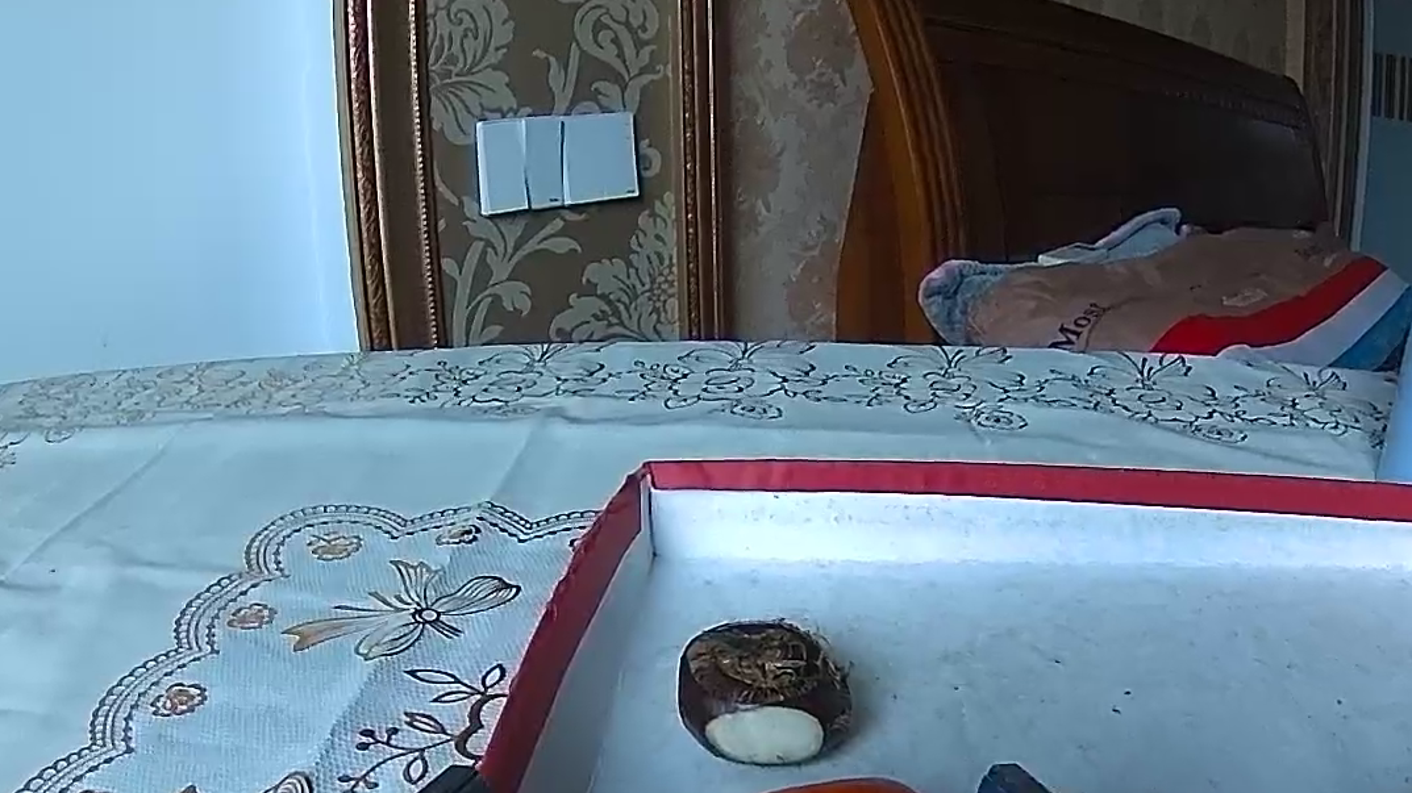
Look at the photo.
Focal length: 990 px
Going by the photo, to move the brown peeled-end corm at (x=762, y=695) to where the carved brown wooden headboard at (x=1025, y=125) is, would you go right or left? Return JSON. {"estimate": "right"}
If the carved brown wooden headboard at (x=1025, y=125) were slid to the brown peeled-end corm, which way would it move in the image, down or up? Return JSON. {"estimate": "down"}
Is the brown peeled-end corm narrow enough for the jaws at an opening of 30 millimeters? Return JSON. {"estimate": false}
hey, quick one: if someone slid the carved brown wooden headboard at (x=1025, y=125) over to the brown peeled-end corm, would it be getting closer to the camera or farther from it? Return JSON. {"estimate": "closer"}
